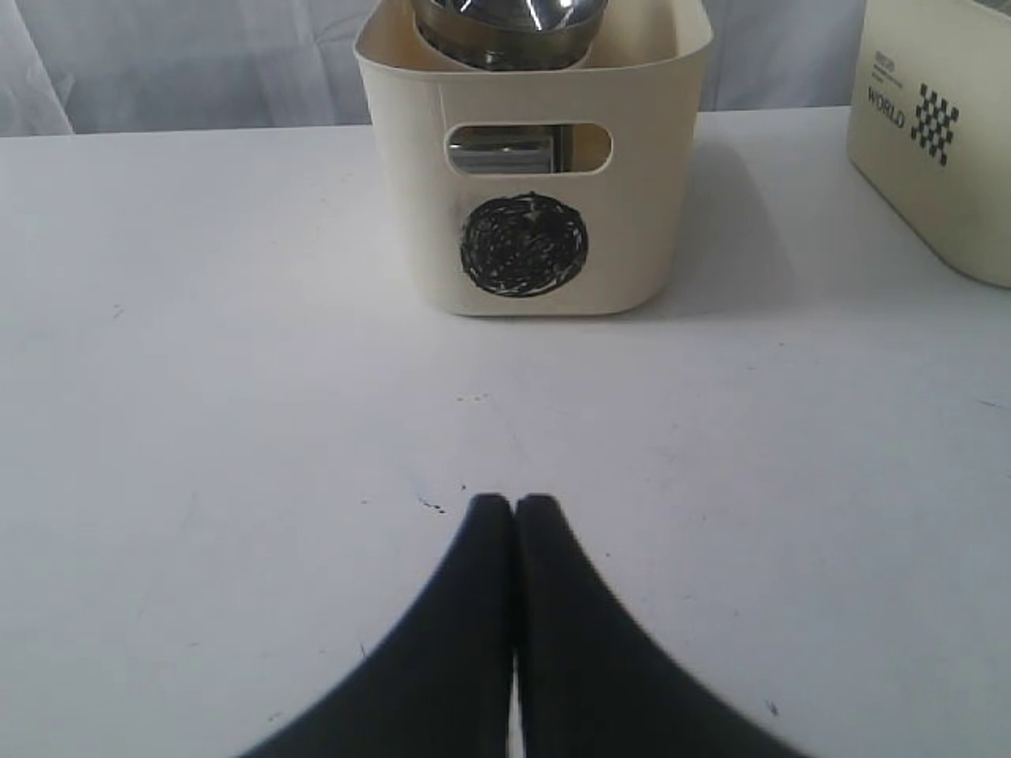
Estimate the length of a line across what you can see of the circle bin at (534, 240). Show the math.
True size ≈ 15.7 cm
Edges: (381, 157), (689, 157)
Size in pixels = 689 − 381 = 308 px
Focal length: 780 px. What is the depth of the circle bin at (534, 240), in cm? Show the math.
Distance from the camera = focal length × true size / size in pixels = 780 × 15.7 / 308 = 39.8 cm
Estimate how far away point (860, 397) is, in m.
0.38
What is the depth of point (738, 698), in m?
0.26
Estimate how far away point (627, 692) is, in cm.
6.8
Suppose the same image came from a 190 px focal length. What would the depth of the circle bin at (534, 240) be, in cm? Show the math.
Distance from the camera = focal length × true size / size in pixels = 190 × 15.7 / 308 = 9.7 cm
